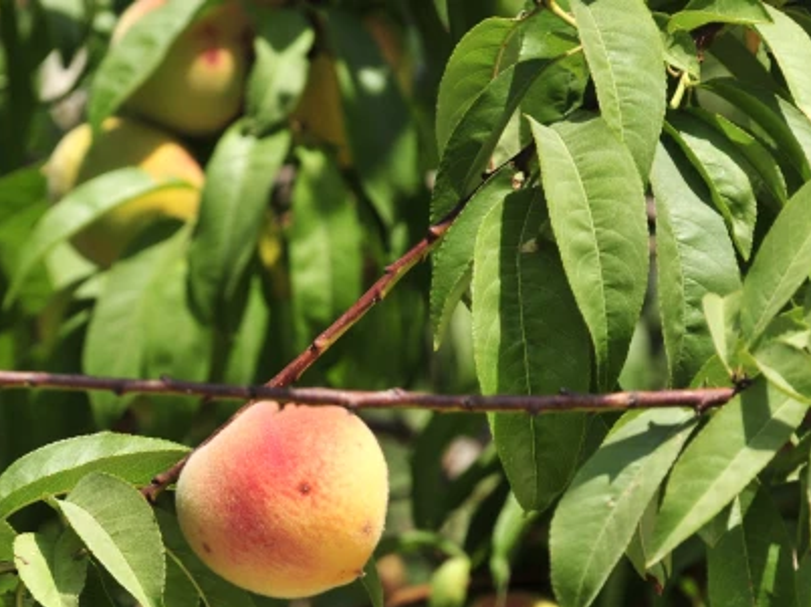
> From this vantage point, how far off is the spot at [499, 55] in centimeters?
84.5 cm
> From where this photo was taken, how far away is the peach near [285, 499] in centimeters?
81.5 cm
> What is the depth value of the spot at [575, 152] in centimeters?
79.1 cm
> In this picture, how far from the camera is the spot at [493, 299] in centimeters?
79.5 cm
> Kindly provide the distance between the spot at [493, 299] and the peach near [285, 499]. Answer in centimeters.
8.3 cm
> What's the depth of the spot at [489, 93] in this frame in centimeters?
82.6 cm
> how far the spot at [499, 55] from the spot at [489, 93]
Answer in centimeters.
2.4 cm
